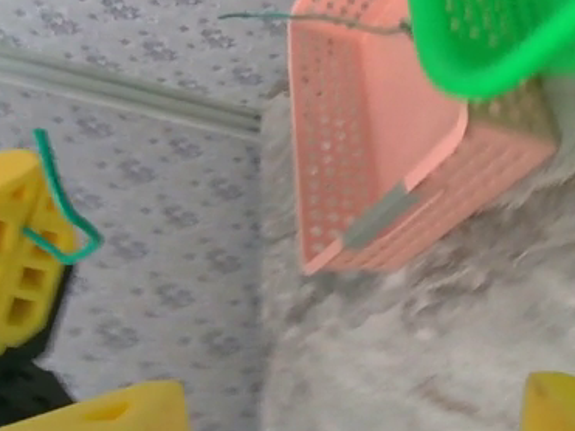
by how far is the green basket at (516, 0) above or below the gripper axis in the wrist cam image
Up 1 centimetre.
Operator check: the green basket left or right of TCP?
Right.
What is the depth value of the green basket?
38 centimetres.
